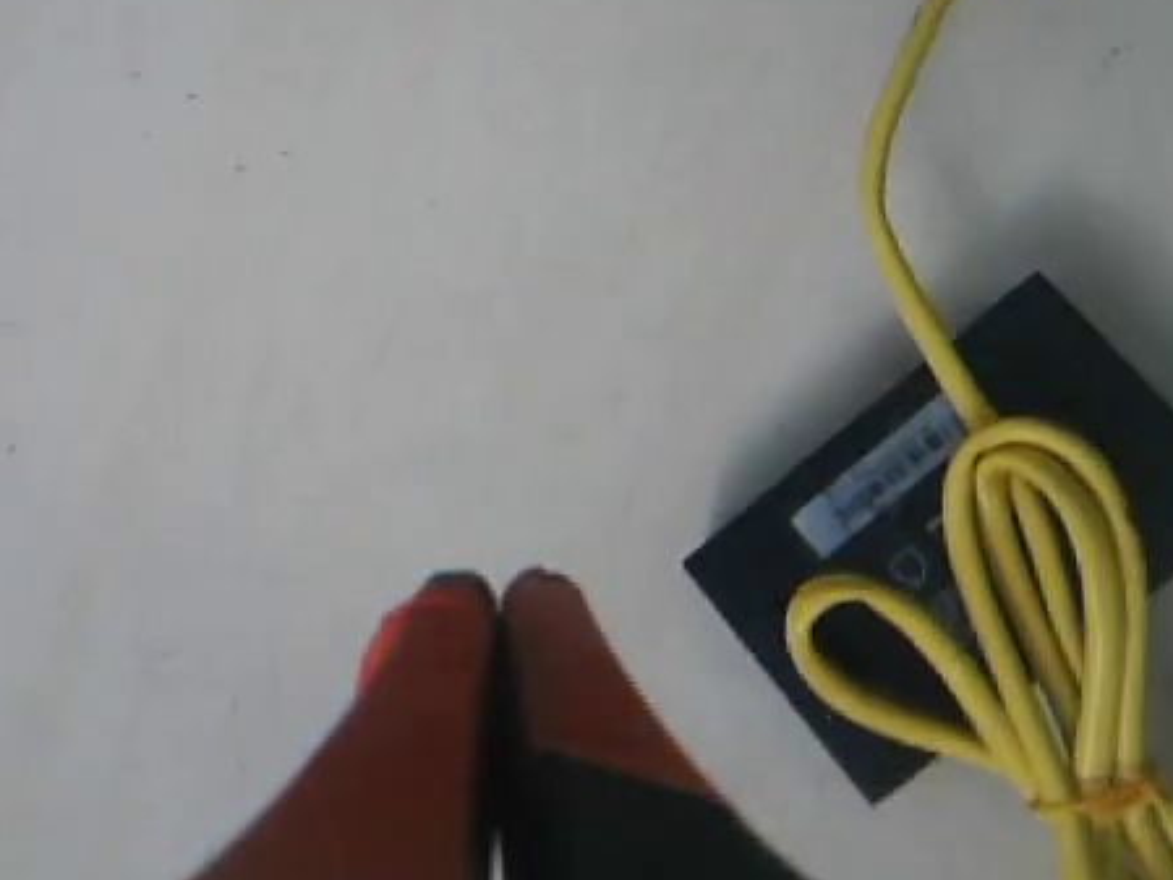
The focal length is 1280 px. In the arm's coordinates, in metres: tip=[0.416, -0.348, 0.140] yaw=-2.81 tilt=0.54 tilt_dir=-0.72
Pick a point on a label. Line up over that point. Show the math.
Label: at (923, 445)
Spot straight below the gripper: (692, 562)
Offset right in the image ≈ 0.041 m
Offset up in the image ≈ 0.022 m
Image right, in the arm's axes = (cos(yaw), sin(yaw)) = (cos(-2.81), sin(-2.81)) = (-0.946, -0.326)
Image up, in the arm's axes = (-sin(yaw), cos(yaw)) = (0.326, -0.946)
Move = offset right · image right + offset up · image up = 0.041 · (-0.946, -0.326) + 0.022 · (0.326, -0.946) = (-0.032, -0.034) m
New position = tip + move = (0.416, -0.348) + (-0.032, -0.034) = (0.384, -0.382) m
Length of the move = √((-0.032)² + (-0.034)²) = 0.047 m
Lined up before the move (within 0.02 m)? 0.047 ≥ 0.02, so no
